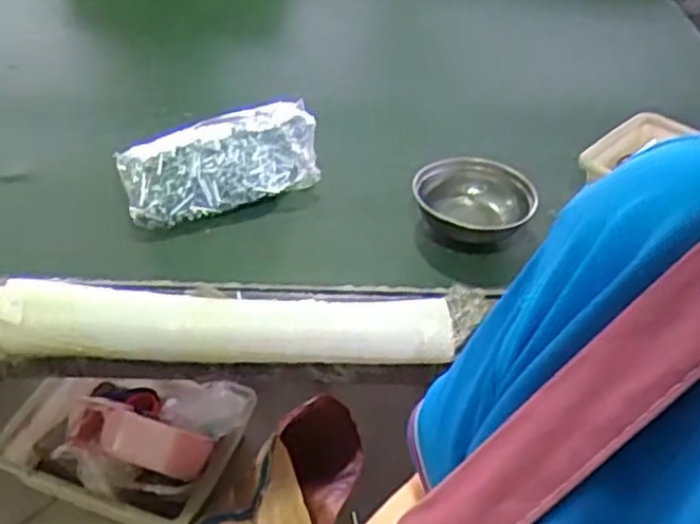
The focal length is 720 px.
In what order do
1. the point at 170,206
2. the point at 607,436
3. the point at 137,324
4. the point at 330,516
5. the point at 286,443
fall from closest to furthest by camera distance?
the point at 607,436
the point at 137,324
the point at 170,206
the point at 330,516
the point at 286,443

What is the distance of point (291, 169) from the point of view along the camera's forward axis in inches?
40.59

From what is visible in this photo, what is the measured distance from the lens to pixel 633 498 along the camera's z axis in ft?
0.662

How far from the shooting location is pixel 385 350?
2.573 ft

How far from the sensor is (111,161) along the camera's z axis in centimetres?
109.3

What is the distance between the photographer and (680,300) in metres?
0.221

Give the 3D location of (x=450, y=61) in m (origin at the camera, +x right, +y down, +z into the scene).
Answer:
(0.200, -0.396, 1.434)

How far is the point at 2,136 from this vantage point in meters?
1.218

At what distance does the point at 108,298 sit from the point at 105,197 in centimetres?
32.2

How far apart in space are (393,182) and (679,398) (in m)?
0.953

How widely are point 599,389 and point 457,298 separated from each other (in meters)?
0.590

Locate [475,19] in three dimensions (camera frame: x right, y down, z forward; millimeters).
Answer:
(249, -482, 1440)

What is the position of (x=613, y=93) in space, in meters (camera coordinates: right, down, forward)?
(0.589, -0.377, 1.619)

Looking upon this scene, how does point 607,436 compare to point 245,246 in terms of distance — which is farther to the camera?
point 245,246

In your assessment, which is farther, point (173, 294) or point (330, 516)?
point (330, 516)

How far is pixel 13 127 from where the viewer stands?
4.005 feet

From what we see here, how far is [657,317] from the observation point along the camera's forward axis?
0.734 ft

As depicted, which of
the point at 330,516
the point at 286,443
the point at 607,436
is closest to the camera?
the point at 607,436

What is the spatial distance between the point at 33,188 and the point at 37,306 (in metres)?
0.304

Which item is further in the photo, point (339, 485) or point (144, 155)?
point (339, 485)

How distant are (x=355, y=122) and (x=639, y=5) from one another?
801 millimetres

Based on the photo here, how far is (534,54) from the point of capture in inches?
60.29

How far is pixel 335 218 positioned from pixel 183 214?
210 mm
